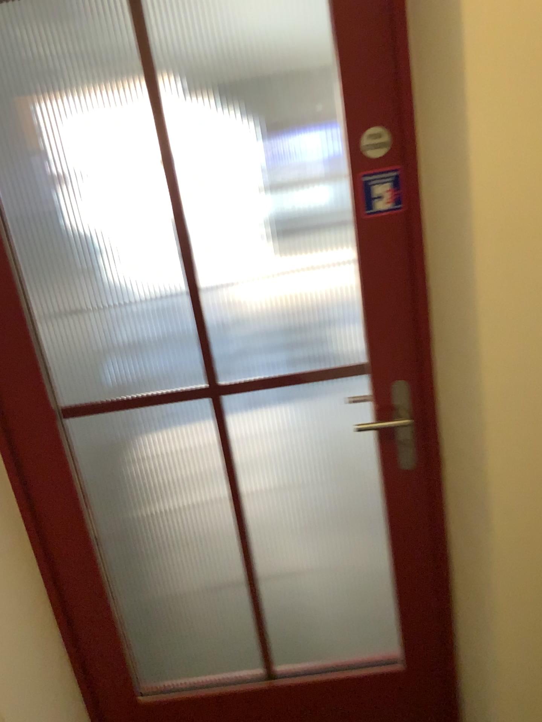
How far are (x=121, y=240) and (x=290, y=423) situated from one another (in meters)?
1.95

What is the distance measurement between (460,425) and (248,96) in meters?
0.80

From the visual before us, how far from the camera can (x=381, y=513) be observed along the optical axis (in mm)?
2623

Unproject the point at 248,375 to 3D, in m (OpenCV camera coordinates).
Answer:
(-0.06, 0.04, 1.45)

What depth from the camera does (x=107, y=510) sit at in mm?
2682

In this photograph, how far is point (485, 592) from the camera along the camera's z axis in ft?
3.90

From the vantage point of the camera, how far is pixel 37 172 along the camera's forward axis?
129 cm

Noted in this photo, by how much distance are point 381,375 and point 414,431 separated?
0.54ft

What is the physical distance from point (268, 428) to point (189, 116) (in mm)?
2096

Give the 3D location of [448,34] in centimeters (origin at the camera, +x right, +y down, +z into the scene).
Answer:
(27, -50, 91)

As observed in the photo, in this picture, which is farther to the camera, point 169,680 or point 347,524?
point 347,524

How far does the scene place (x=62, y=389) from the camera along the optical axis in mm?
1433

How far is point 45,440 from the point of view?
4.64ft

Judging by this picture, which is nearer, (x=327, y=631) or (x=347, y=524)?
(x=327, y=631)

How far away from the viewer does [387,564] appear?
2.42 meters

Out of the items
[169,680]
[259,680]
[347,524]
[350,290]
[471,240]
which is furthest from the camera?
[347,524]

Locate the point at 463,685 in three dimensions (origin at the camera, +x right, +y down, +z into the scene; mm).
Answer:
(486, 831, 1514)

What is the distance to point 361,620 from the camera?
7.08 feet

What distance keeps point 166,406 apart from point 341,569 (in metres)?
1.22

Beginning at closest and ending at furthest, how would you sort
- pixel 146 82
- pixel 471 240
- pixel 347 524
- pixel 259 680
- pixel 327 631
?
pixel 471 240
pixel 146 82
pixel 259 680
pixel 327 631
pixel 347 524

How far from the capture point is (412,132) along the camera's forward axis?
3.93 feet

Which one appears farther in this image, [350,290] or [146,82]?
[350,290]

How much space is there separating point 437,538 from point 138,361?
34.2 inches
